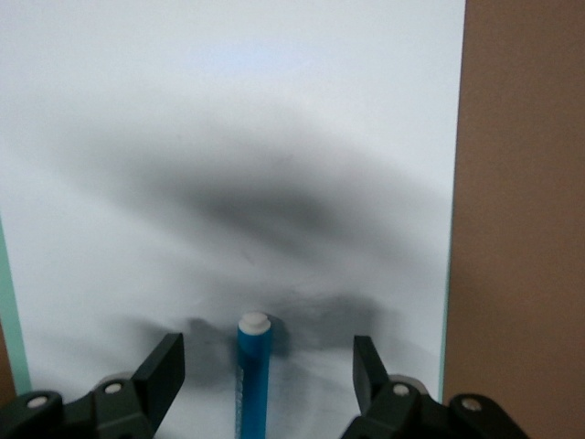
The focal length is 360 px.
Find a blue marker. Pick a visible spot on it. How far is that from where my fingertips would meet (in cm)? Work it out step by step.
Where the fingertips would meet: at (271, 350), depth ≈ 16.4 cm
Blue marker: at (253, 380), depth ≈ 17.1 cm
Forward = object depth - fingertip depth = 17.1 - 16.4 = 0.7 cm
Right of the fingertips ≈ -0.9 cm
Down from the fingertips ≈ 1.8 cm
Total distance = sqrt(forward^2 + right^2 + down^2) = sqrt(0.7^2 + (-0.9)^2 + 1.8^2) = 2.1 cm
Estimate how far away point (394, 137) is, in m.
0.159
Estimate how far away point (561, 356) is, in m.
0.183
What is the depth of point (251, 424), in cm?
17.8
